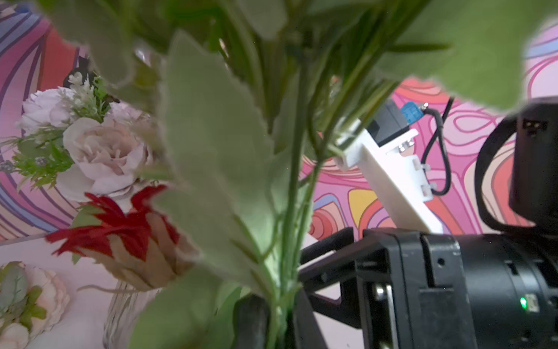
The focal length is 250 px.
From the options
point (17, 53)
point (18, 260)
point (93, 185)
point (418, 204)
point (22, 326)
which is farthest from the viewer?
point (18, 260)

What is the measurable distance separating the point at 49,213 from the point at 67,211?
2.6 cm

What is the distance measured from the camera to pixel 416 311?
0.364 feet

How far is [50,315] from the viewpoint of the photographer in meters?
0.310

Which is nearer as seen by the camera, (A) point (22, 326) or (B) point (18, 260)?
(A) point (22, 326)

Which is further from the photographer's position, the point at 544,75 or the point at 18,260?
the point at 544,75

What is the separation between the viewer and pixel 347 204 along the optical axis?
0.713 m

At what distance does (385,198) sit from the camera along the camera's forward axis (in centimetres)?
15.3

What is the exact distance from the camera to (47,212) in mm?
477

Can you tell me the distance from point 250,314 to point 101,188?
0.136 metres

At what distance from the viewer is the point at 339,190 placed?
724 mm

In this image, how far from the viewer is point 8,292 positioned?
0.945ft

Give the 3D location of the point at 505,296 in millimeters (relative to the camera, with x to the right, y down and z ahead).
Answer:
(112, 56, 129)

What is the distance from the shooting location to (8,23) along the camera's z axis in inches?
14.09

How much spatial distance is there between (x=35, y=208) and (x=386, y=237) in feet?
1.960

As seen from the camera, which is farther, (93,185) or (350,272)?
(93,185)

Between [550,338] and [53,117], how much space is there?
32.8 centimetres

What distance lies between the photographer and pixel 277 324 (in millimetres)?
80

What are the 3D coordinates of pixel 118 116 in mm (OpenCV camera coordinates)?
(-116, -40, 182)

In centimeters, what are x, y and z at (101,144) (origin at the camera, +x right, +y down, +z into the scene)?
(-11.5, -1.9, 16.3)

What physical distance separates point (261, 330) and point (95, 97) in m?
0.210

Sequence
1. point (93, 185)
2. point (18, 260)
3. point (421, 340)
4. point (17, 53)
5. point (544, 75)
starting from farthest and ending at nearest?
point (544, 75), point (18, 260), point (17, 53), point (93, 185), point (421, 340)

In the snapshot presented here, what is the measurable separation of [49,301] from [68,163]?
0.241 meters
